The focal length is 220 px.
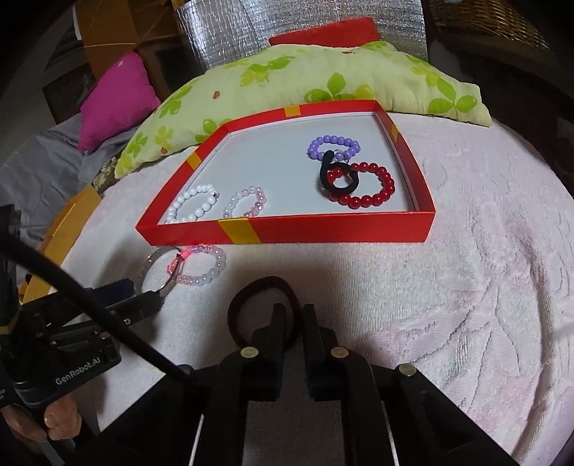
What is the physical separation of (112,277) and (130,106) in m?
0.722

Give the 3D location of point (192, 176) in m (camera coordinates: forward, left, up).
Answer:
(0.274, 0.138, 0.106)

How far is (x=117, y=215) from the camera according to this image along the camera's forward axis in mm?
300

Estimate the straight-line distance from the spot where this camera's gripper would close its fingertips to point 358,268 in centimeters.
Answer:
5.3

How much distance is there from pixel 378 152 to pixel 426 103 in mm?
209

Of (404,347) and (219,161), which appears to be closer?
(404,347)

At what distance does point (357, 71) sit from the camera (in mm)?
261

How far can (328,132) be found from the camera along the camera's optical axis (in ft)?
0.875

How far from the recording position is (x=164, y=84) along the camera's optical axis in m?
0.621

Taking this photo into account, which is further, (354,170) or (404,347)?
(354,170)

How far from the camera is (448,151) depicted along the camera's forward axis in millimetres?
211

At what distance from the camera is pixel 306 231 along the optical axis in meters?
0.153

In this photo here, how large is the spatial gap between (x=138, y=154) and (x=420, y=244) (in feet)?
1.939

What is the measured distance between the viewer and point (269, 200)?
20.1cm

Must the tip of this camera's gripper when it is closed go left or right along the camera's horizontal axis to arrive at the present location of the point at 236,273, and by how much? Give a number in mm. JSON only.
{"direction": "left", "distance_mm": 42}

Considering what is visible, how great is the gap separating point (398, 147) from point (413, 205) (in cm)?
8.3

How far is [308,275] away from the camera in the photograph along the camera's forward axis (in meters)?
0.148

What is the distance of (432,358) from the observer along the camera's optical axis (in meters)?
0.095

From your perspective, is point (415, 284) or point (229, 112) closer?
point (415, 284)

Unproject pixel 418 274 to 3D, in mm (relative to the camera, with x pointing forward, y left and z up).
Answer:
(129, -85, -15)

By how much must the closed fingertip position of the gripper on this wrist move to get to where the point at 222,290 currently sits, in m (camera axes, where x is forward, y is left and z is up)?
(0.028, 0.052, 0.008)

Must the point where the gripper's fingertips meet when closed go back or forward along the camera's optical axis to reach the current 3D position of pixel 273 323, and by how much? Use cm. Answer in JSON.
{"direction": "back", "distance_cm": 2.7}

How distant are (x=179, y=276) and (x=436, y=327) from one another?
19.8 centimetres

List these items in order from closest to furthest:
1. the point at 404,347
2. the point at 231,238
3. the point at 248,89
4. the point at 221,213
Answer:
the point at 404,347
the point at 231,238
the point at 221,213
the point at 248,89

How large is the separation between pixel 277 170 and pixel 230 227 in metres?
0.103

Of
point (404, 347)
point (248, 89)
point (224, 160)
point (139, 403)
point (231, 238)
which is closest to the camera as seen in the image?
point (139, 403)

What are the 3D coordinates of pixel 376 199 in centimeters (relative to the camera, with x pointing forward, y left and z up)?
(16.5, -6.9, 4.3)
